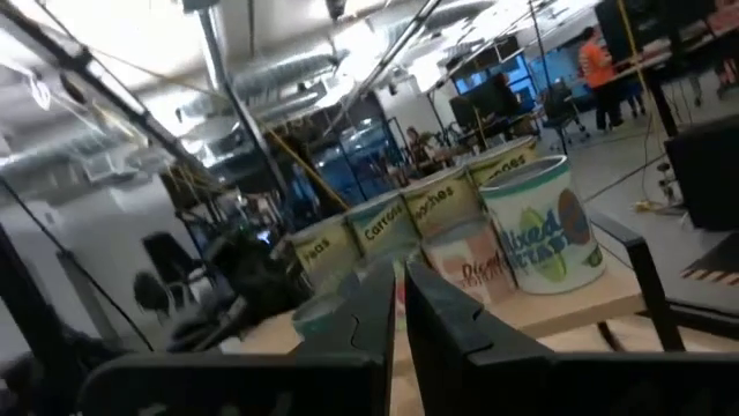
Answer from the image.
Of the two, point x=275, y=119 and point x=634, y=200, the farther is point x=275, y=119.
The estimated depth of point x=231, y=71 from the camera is four hundred twenty-six centimetres.
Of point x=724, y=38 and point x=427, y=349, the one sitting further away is point x=724, y=38.
